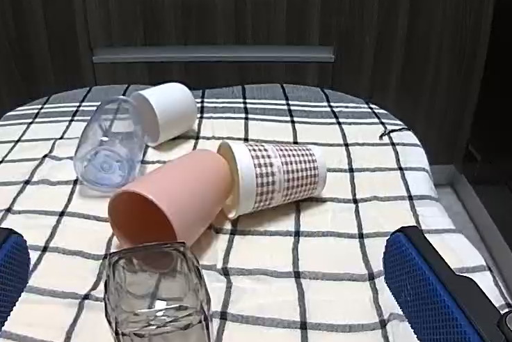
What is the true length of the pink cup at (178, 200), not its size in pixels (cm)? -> Around 11.2 cm, longest side.
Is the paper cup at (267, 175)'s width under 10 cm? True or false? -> True.
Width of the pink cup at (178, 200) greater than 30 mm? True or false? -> True.
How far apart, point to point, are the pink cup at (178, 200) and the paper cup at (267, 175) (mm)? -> My estimate is 88 mm.
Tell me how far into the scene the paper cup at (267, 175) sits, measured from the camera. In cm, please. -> About 37.1 cm.
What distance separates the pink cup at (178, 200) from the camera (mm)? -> Roughly 326 mm.
